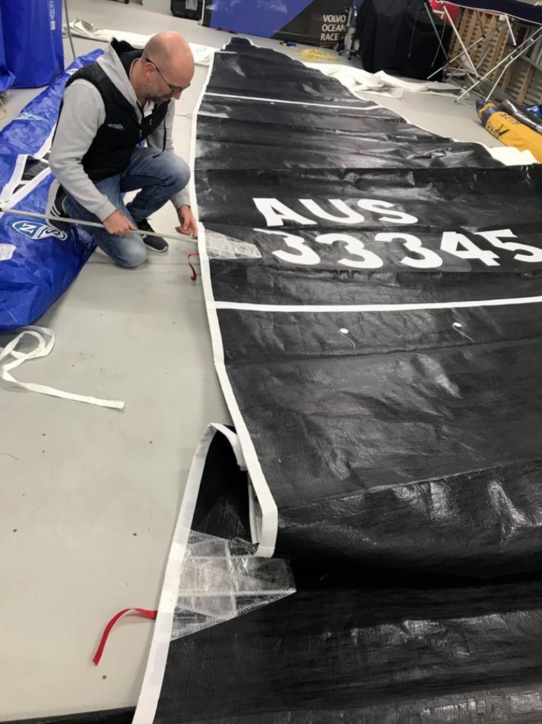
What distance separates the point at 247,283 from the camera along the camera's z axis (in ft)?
6.31

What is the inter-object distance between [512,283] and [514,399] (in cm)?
72

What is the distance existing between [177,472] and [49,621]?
1.40 ft

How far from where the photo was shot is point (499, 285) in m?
2.12

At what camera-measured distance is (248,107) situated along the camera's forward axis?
11.4 feet

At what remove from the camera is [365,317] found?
6.10 ft

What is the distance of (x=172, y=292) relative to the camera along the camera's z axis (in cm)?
200

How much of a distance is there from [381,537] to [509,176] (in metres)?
2.38

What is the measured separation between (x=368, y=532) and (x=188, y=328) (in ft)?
3.23

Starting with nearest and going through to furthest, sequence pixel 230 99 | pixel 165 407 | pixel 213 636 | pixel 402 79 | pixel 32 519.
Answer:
pixel 213 636 → pixel 32 519 → pixel 165 407 → pixel 230 99 → pixel 402 79

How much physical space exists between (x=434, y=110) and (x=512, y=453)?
165 inches

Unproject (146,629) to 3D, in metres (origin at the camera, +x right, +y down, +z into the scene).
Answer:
(-0.24, 0.51, 1.07)

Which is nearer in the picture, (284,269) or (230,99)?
(284,269)

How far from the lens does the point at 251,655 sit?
0.99 meters

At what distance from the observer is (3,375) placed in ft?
4.91

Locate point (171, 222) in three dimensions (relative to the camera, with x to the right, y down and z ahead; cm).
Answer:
(-44, -61, 244)

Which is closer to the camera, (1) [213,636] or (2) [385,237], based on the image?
(1) [213,636]

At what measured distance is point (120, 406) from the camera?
1499 mm

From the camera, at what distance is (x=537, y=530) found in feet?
3.85

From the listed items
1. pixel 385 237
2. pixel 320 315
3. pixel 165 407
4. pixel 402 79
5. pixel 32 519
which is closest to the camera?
pixel 32 519

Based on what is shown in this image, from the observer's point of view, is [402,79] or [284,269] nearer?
[284,269]

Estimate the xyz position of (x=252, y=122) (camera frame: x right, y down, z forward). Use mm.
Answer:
(-108, -1381, 3223)

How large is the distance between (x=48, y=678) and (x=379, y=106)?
13.1 feet
